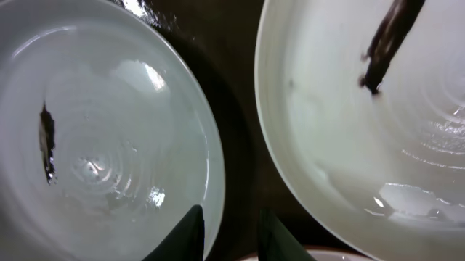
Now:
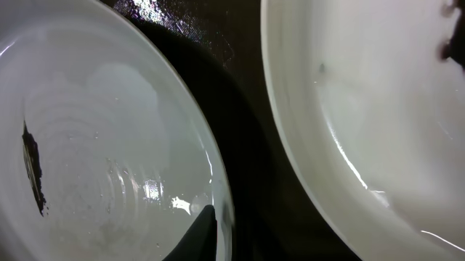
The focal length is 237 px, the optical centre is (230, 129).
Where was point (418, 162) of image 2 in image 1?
[346, 151]
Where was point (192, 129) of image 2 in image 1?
[194, 120]
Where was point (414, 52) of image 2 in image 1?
[346, 80]
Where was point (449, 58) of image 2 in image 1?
[364, 86]
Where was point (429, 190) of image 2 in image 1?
[352, 170]
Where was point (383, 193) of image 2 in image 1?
[323, 171]
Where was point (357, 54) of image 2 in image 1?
[313, 77]
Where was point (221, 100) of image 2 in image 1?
[218, 100]
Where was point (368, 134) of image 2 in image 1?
[317, 131]
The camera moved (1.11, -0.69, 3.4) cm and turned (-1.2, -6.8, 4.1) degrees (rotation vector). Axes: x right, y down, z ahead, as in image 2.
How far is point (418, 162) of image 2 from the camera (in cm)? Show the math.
In image 1: (346, 151)
Lens distortion: small
With the camera's turn undone = (346, 151) rotated by (1.2, 6.8, -4.1) degrees = (384, 137)
Parallax in x = 384 - 418 = -34 px
Pixels from centre = 384 - 230 = 154 px
Depth = (focal length · move right - pixels from centre · move ahead) / parallax = (237 · 1.11 - 154 · 3.4) / (-34) = (263.07 - 523.6) / (-34) = -260.53 / (-34) = 7.7 cm
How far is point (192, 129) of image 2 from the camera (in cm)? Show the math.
In image 1: (194, 120)
Lens distortion: small
With the camera's turn undone = (194, 120) rotated by (1.2, 6.8, -4.1) degrees = (222, 117)
Parallax in x = 222 - 192 = 30 px
Pixels from centre = 222 - 230 = -8 px
Depth = (focal length · move right - pixels from centre · move ahead) / parallax = (237 · 1.11 - (-8) · 3.4) / 30 = (263.07 - (-27.2)) / 30 = 290.27 / 30 = 9.7 cm
